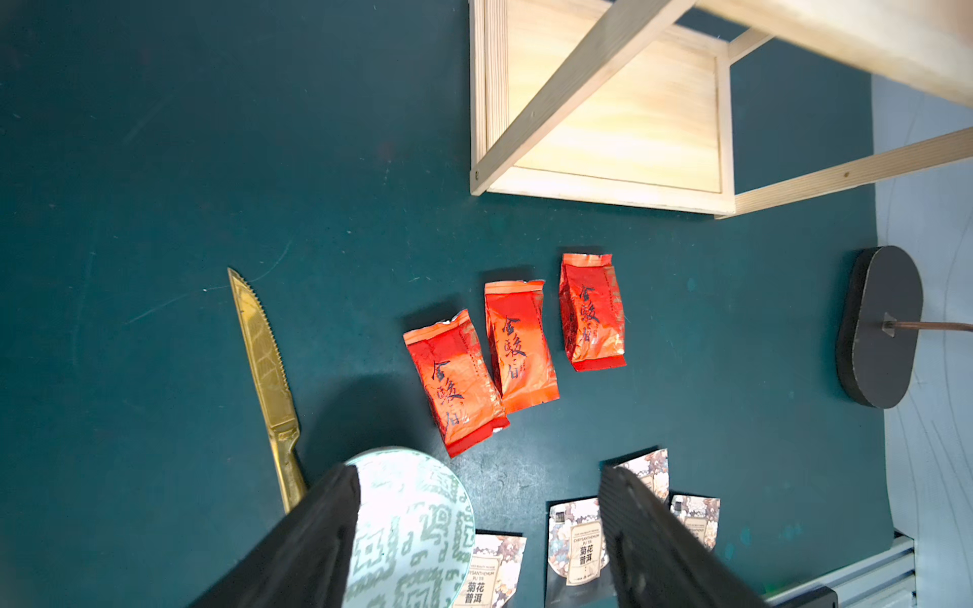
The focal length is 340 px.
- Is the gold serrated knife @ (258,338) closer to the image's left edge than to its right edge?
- Yes
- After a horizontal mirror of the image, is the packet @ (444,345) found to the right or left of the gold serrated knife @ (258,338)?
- Left
